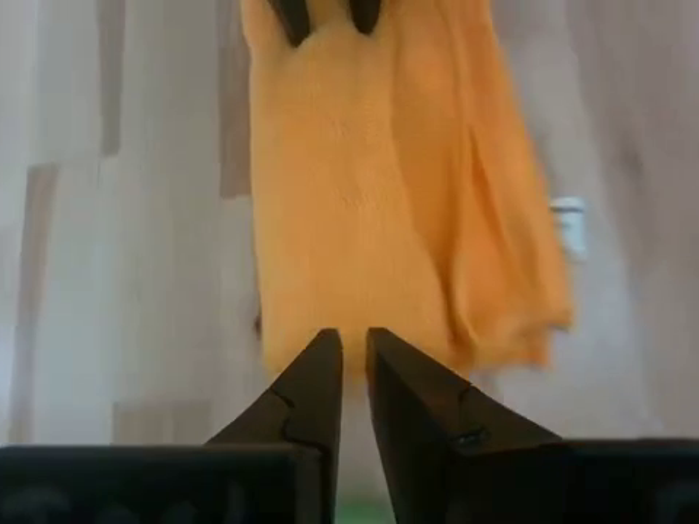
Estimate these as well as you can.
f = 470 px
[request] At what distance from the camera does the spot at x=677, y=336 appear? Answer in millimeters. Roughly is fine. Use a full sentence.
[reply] The spot at x=677, y=336 lies at roughly 152 mm from the camera.
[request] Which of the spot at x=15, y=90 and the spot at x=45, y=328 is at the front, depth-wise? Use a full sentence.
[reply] Of the spot at x=15, y=90 and the spot at x=45, y=328, the shallower in depth is the spot at x=45, y=328.
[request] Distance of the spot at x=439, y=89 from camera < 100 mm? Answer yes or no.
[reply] no
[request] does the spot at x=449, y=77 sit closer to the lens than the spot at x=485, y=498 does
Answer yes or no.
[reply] no
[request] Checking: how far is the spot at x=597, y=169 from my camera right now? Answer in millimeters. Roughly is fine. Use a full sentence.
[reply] The distance between the lens and the spot at x=597, y=169 is 167 mm.
